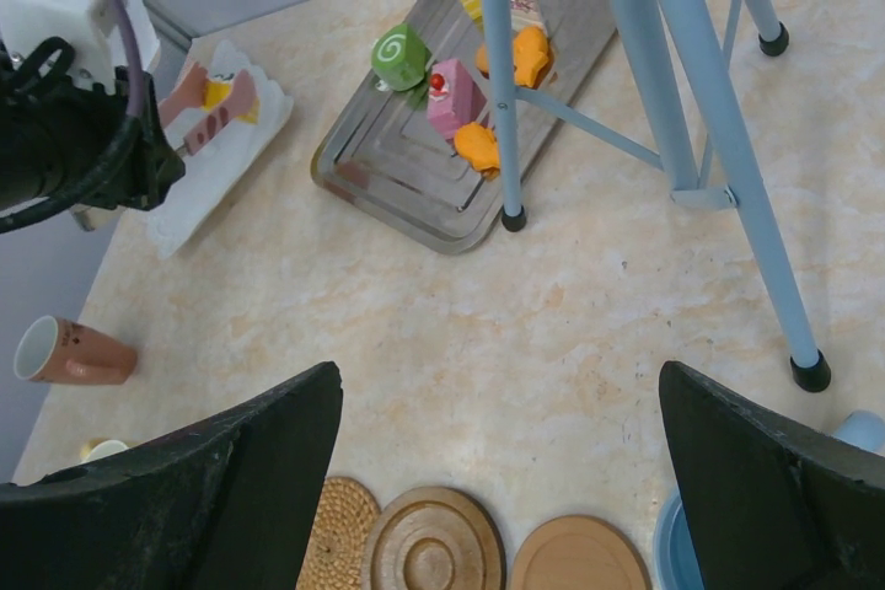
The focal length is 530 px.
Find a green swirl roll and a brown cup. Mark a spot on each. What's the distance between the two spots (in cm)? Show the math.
Green swirl roll: at (400, 57), depth ≈ 53.1 cm
Brown cup: at (73, 353), depth ≈ 54.6 cm
Difference across the image ≈ 45.7 cm
Depth difference = 54.6 - 53.1 = 1.5 cm
Straight-line distance = √(difference across the image² + depth difference²) = √(45.7² + 1.5²) = 45.7 cm
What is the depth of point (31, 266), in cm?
70.0
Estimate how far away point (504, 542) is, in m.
0.36
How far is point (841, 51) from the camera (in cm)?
37.6
